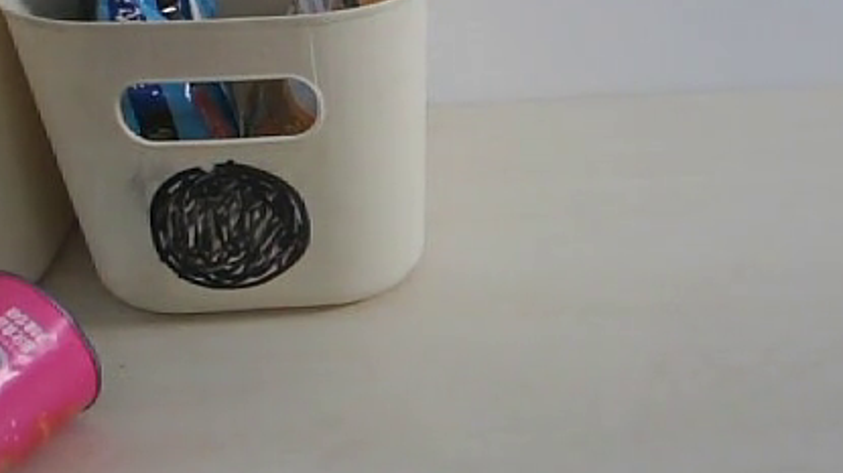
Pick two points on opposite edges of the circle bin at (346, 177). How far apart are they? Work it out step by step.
Real size ≈ 15.8 cm
Edges: (35, 95), (425, 95)
Apparent size = 425 − 35 = 390 px
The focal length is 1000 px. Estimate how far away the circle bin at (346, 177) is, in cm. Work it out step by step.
Depth = focal length × real size ÷ apparent size = 1000 × 15.8 ÷ 390 = 40.5 cm
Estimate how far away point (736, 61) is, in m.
0.675
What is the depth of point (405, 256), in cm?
48.3
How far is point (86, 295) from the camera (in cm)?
48.8
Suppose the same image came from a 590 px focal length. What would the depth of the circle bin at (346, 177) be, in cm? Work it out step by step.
Depth = focal length × real size ÷ apparent size = 590 × 15.8 ÷ 390 = 23.9 cm
